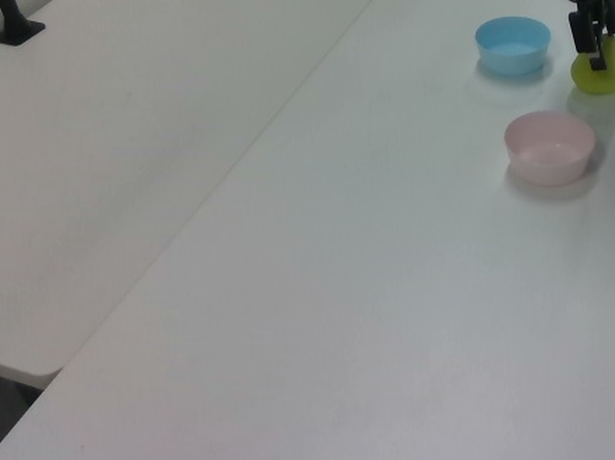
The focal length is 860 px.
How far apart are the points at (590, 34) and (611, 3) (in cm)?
10.1
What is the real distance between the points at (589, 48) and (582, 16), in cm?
4.8
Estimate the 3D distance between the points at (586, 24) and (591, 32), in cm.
1.5
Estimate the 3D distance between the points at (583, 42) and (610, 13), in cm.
9.8
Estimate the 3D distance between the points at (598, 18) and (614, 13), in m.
0.086
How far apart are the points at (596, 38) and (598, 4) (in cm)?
4.6
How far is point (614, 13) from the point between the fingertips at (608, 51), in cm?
5.7
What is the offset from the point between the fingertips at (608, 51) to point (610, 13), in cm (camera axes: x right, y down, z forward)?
0.5, -5.6, 1.2
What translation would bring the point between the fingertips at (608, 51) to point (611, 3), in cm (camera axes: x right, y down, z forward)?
0.0, -6.6, -1.7
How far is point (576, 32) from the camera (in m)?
1.141
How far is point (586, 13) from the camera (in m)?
1.123
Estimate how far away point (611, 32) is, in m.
1.256
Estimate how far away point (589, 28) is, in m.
1.130
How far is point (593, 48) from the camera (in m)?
1.142
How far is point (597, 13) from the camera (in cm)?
115.9
